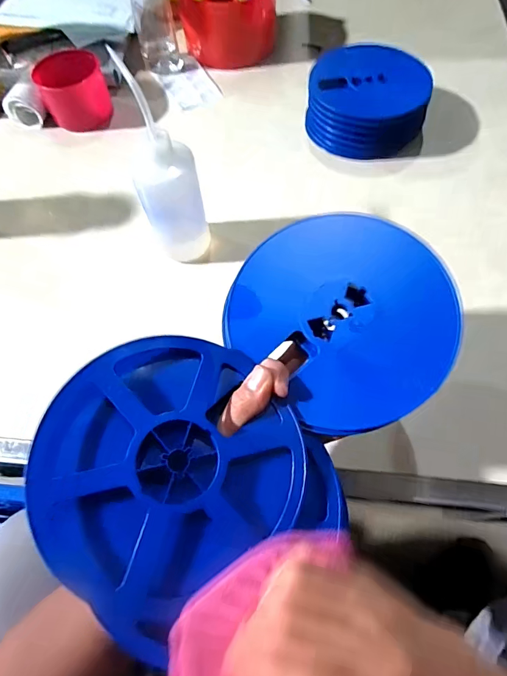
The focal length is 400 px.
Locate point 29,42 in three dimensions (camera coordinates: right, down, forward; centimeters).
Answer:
(-40.6, -53.6, 72.3)

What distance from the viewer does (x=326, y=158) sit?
609mm

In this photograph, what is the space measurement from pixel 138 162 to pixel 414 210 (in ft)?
1.231

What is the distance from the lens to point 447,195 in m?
0.573

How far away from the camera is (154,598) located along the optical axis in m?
0.235

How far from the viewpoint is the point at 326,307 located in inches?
12.32

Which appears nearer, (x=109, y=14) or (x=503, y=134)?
(x=503, y=134)

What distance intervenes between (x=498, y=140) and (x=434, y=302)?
1.571 feet

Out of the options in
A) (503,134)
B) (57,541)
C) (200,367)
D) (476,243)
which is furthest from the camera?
(503,134)

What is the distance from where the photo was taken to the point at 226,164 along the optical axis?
1.959 ft

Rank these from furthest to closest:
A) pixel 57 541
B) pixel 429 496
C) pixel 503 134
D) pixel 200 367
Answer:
1. pixel 429 496
2. pixel 503 134
3. pixel 200 367
4. pixel 57 541

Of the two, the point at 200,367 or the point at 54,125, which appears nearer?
the point at 200,367

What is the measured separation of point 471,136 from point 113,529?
2.335 ft

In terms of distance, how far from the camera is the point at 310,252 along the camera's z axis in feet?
1.084

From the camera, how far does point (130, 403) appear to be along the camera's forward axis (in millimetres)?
268

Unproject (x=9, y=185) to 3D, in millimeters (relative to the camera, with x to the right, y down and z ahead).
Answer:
(-431, -270, 705)

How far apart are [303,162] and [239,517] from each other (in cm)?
52.7

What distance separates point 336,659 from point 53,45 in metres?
0.959

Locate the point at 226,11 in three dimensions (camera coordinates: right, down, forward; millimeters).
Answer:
(-45, -545, 666)

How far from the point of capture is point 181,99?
68.4 cm

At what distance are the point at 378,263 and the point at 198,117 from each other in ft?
1.649

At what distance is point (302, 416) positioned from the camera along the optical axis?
0.291m

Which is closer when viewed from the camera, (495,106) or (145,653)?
(145,653)
